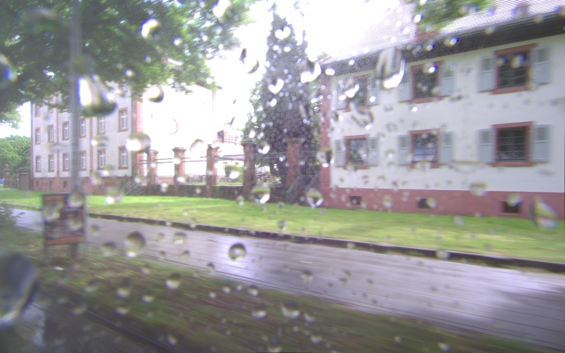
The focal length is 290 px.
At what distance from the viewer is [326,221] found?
8572mm

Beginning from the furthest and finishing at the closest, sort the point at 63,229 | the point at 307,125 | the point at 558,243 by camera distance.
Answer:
the point at 307,125 > the point at 558,243 > the point at 63,229

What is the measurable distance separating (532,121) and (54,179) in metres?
43.0

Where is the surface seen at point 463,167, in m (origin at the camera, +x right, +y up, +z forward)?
(7.82, 0.61, 12.51)

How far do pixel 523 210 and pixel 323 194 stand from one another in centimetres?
853

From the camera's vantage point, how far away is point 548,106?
434 inches

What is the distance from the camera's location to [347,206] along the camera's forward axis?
49.7 feet

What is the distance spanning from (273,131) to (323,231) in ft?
37.1

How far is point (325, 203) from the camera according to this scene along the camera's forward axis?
15.8m

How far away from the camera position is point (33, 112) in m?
37.2

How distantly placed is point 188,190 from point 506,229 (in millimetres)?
19221

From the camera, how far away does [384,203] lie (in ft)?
46.5

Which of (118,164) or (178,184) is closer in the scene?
(178,184)

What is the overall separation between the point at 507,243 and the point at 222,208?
1019 centimetres

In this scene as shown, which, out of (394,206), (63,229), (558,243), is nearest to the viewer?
(63,229)

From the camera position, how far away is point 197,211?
1115 centimetres

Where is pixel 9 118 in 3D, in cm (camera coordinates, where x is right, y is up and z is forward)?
(-1824, 405, 1929)

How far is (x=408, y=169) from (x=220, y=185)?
12084 mm

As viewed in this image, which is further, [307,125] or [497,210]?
[307,125]

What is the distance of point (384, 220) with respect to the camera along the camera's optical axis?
923 cm

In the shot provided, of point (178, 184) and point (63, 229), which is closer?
point (63, 229)

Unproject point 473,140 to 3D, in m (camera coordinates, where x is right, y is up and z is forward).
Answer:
(8.12, 1.70, 12.30)

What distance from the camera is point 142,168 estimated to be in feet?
83.1
